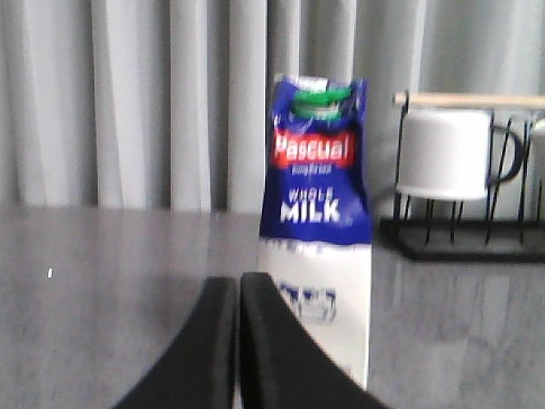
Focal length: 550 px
**Please report the distance between the lens and the point at (241, 132). Measure in inches. Roughly is fine. Digits only.**
30

**How much distance separates the camera from the point at (245, 341)? Measure in inches. Roughly is fine. Digits only.**
4

**From where this photo was taken, how far away is the milk @ (320, 212)? Measure in inches. Roughly is fine. Digits only.**
13

**What distance is the point at (401, 279) from the camera at? Measure in inches. Roughly is fine. Digits only.**
23

**How far is the point at (202, 6) from me, looking through this camera? Measure in inches. Roughly is fine. Digits only.**
29

**Find the distance between the point at (417, 361) and the camera. Measure in inches. Roughly is fine. Digits only.**
17

**Seen from the camera, which is farther off, the point at (526, 84) or the point at (494, 358)?**
point at (526, 84)

**Find the distance between the point at (401, 279) and the milk @ (320, 212). Measure in inches. Roughly is fine. Digits only.**
11

